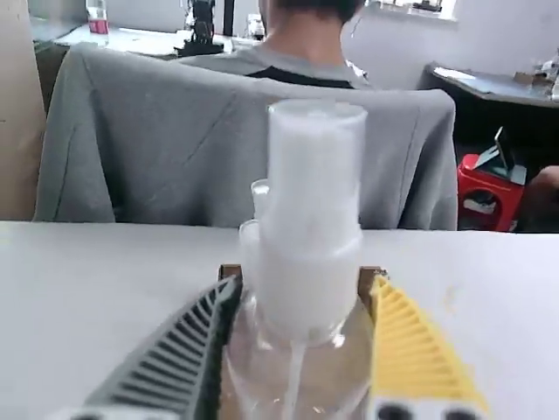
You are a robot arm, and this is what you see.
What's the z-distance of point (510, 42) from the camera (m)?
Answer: About 2.291 meters
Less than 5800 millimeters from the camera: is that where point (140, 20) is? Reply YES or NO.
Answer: YES
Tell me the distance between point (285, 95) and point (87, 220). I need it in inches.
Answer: About 11.9 inches
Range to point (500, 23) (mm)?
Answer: About 2245 millimeters
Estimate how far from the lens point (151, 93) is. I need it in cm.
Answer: About 45.3 centimeters
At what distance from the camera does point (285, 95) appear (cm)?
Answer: About 46.5 centimeters
